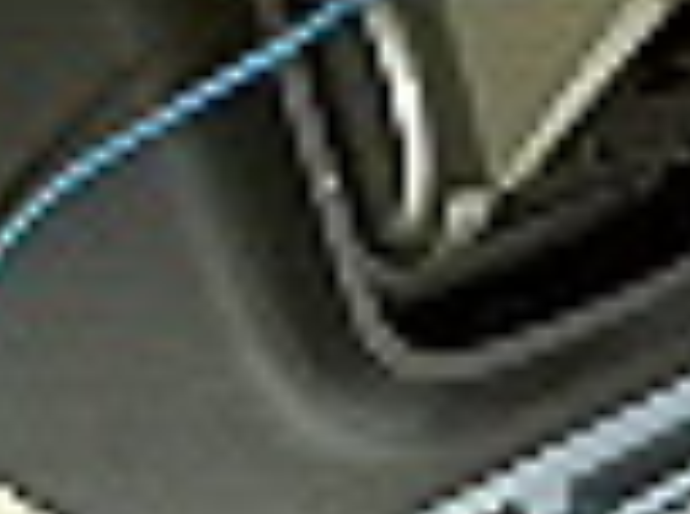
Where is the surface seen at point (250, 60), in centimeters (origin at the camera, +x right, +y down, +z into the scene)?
(-2.7, -5.7, 37.0)

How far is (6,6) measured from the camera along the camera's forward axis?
0.403m

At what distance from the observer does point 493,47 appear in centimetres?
33.8

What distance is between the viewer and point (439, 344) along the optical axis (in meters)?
0.435

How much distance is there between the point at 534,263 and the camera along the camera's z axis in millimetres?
518

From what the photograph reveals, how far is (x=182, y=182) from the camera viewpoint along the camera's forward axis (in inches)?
16.32

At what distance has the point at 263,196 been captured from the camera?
16.25 inches

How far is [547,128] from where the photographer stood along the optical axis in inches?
13.11

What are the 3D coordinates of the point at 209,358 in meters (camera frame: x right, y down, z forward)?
(-0.044, 0.035, 0.417)

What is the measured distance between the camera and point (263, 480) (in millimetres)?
423

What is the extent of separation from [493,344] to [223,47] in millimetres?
137

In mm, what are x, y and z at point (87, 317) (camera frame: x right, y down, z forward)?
(-82, 20, 405)

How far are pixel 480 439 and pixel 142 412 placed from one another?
0.128 metres

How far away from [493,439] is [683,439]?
88mm

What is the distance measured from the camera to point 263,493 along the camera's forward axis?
1.389 ft

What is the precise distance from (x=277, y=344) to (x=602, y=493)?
146 millimetres
